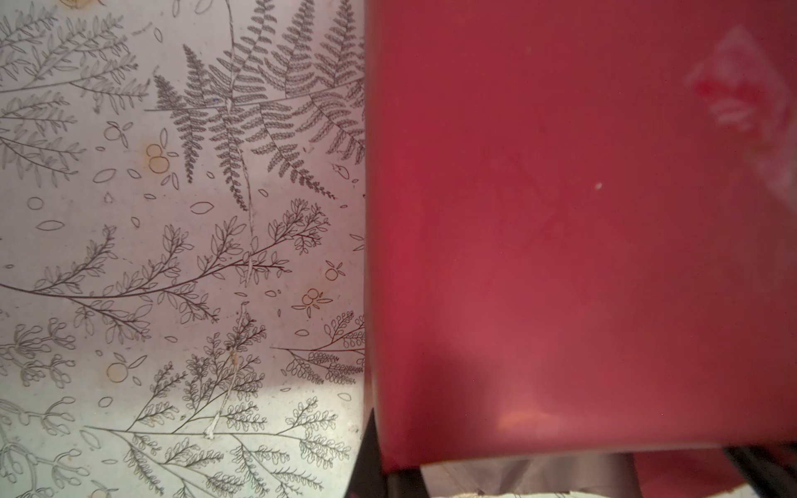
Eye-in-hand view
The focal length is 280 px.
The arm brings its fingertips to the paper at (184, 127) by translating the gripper 96 mm to the left, 82 mm up and 88 mm forward.
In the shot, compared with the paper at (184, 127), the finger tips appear lower.
